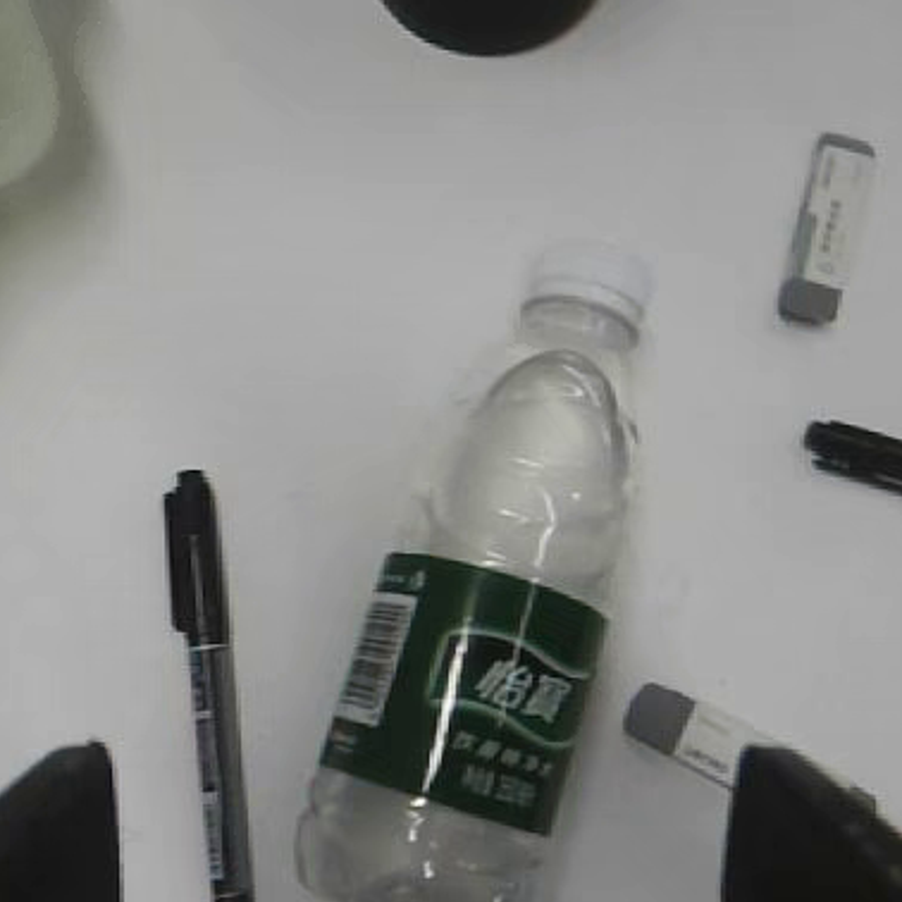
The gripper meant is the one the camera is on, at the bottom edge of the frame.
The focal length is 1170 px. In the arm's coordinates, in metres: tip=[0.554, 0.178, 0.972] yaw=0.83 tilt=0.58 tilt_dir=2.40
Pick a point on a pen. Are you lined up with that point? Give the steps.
Pen: at (206, 728)
Going straight down, the gripper lands at: (403, 812)
Error right in the image ≈ -0.051 m
Error up in the image ≈ 0.019 m
Image right, in the arm's axes = (cos(yaw), sin(yaw)) = (cos(0.83), sin(0.83)) = (0.675, 0.738)
Image up, in the arm's axes = (-sin(yaw), cos(yaw)) = (-0.738, 0.675)
Move = error right × image right + error up × image up = -0.051 × (0.675, 0.738) + 0.019 × (-0.738, 0.675) = (-0.048, -0.025) m
Target = tip + move = (0.554, 0.178) + (-0.048, -0.025) = (0.506, 0.153) m
Distance to move = √((-0.048)² + (-0.025)²) = 0.054 m
Lined up (within 0.02 m)? 0.054 ≥ 0.02, so no
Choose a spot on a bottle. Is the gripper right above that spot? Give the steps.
Bottle: at (499, 633)
Going straight down, the gripper lands at: (403, 812)
Error right in the image ≈ 0.021 m
Error up in the image ≈ 0.039 m
Image right, in the arm's axes = (cos(yaw), sin(yaw)) = (cos(0.83), sin(0.83)) = (0.675, 0.738)
Image up, in the arm's axes = (-sin(yaw), cos(yaw)) = (-0.738, 0.675)
Move = error right × image right + error up × image up = 0.021 × (0.675, 0.738) + 0.039 × (-0.738, 0.675) = (-0.015, 0.042) m
Target = tip + move = (0.554, 0.178) + (-0.015, 0.042) = (0.539, 0.220) m
Distance to move = √((-0.015)² + 0.042²) = 0.045 m
Lined up (within 0.02 m)? 0.045 ≥ 0.02, so no
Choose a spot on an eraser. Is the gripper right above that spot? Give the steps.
Eraser: at (700, 733)
Going straight down, the gripper lands at: (403, 812)
Error right in the image ≈ 0.077 m
Error up in the image ≈ 0.019 m
Image right, in the arm's axes = (cos(yaw), sin(yaw)) = (cos(0.83), sin(0.83)) = (0.675, 0.738)
Image up, in the arm's axes = (-sin(yaw), cos(yaw)) = (-0.738, 0.675)
Move = error right × image right + error up × image up = 0.077 × (0.675, 0.738) + 0.019 × (-0.738, 0.675) = (0.038, 0.070) m
Target = tip + move = (0.554, 0.178) + (0.038, 0.070) = (0.592, 0.248) m
Distance to move = √(0.038² + 0.070²) = 0.080 m
Lined up (within 0.02 m)? 0.080 ≥ 0.02, so no
